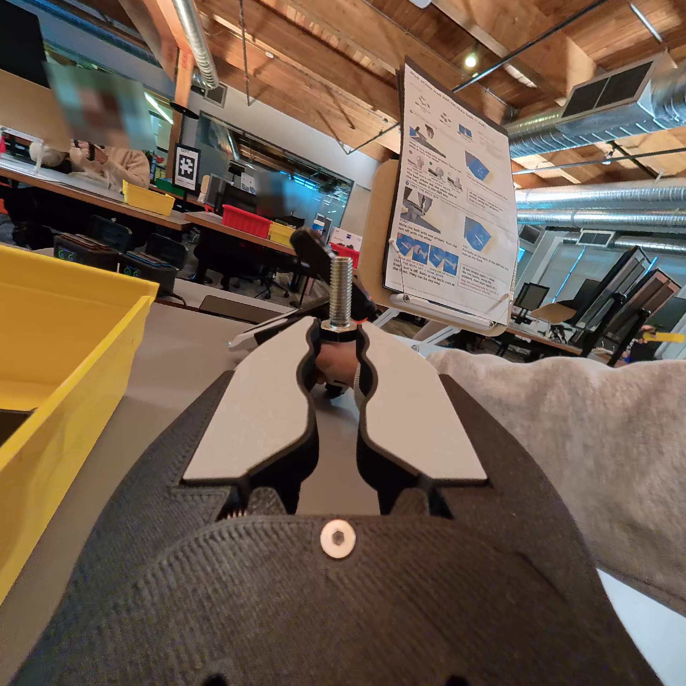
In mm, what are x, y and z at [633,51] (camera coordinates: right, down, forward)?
(2779, -2789, 2755)

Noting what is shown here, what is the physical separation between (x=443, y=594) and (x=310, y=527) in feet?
0.076

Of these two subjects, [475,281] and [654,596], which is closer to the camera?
[654,596]

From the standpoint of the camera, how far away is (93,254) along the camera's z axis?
431 millimetres

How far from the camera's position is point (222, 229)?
1.542m

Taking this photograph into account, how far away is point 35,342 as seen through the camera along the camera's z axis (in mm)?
220

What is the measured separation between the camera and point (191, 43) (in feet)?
12.818

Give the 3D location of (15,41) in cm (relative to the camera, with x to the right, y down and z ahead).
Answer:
(-123.2, -113.5, 108.3)

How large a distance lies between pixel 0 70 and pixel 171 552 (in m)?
2.018

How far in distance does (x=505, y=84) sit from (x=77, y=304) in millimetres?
5386

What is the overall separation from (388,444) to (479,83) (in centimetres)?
553.2

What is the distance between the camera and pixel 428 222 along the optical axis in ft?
1.555

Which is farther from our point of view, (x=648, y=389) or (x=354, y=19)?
(x=354, y=19)

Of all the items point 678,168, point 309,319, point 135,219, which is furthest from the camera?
point 678,168

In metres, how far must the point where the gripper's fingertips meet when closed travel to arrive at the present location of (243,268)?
2.332

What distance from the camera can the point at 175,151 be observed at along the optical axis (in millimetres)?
2199

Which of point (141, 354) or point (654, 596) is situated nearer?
point (654, 596)

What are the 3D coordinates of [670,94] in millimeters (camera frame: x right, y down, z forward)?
(2397, -1818, 2109)

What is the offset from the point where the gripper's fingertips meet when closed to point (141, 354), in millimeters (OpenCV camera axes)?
(-223, 23, 176)

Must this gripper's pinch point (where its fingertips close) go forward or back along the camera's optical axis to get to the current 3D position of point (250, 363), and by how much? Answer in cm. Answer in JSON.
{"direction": "back", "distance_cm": 4.6}

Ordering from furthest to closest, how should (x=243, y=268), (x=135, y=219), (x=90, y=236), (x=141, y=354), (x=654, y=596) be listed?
(x=243, y=268)
(x=135, y=219)
(x=90, y=236)
(x=141, y=354)
(x=654, y=596)

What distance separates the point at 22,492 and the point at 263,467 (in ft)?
0.332

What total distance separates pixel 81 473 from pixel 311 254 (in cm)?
25.3

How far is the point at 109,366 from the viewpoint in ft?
0.528

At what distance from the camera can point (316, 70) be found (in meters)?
4.357

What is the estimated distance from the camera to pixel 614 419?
0.672ft

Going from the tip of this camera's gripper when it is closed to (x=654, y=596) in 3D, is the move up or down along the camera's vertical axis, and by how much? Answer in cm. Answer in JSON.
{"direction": "down", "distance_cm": 16.5}
